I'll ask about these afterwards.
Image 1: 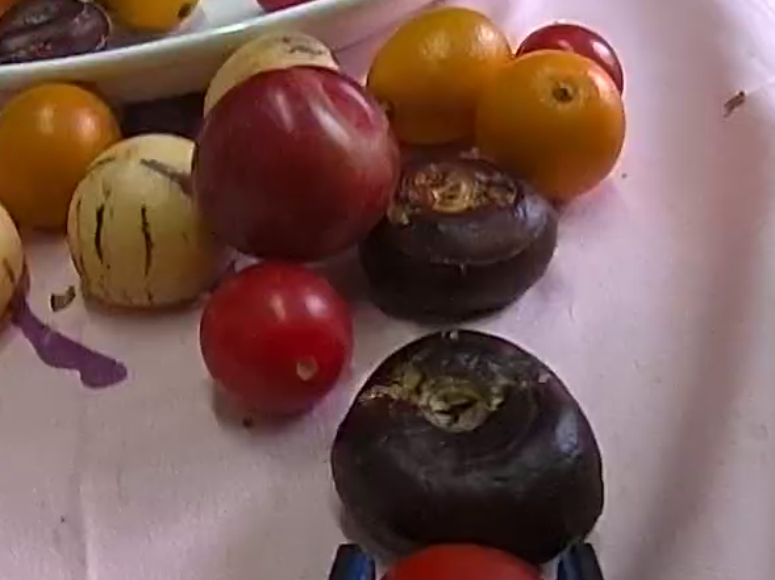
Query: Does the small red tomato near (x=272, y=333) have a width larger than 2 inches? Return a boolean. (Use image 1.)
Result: False
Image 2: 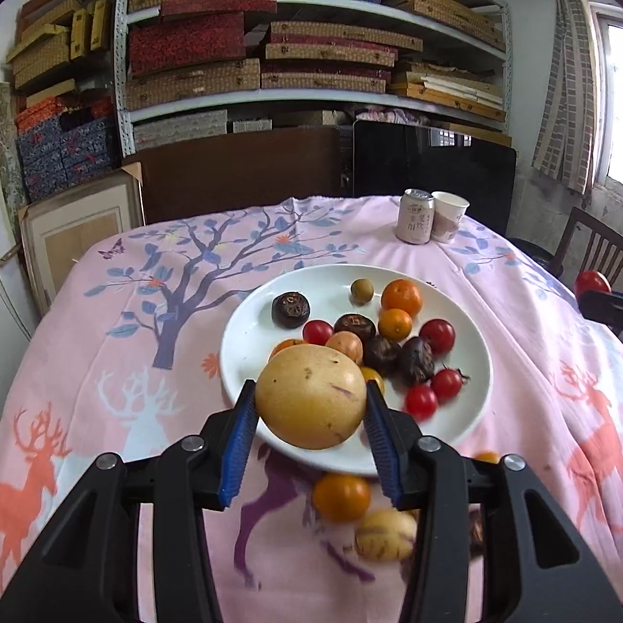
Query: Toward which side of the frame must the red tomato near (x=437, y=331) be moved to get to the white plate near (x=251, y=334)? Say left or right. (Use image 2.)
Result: Left.
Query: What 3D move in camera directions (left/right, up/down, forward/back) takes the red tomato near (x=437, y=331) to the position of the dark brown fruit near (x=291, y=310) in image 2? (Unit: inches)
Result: 5.6 inches left, 0.8 inches up, 1.6 inches forward.
